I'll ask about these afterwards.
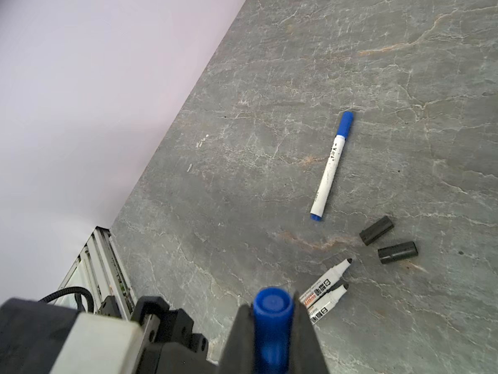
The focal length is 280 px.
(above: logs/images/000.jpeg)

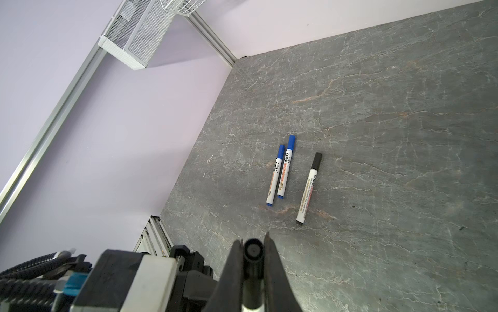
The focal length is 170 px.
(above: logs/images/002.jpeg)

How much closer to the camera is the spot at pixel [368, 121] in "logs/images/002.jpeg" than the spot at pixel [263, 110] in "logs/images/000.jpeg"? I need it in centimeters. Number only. 15.1
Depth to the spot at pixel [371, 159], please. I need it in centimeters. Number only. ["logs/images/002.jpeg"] 30.1
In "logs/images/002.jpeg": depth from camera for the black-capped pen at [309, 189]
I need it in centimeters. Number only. 33.8
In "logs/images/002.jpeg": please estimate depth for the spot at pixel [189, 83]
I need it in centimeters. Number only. 70.6
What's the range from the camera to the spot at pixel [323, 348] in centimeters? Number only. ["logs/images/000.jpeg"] 29.6
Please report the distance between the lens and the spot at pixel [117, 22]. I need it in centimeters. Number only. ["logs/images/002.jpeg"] 51.9
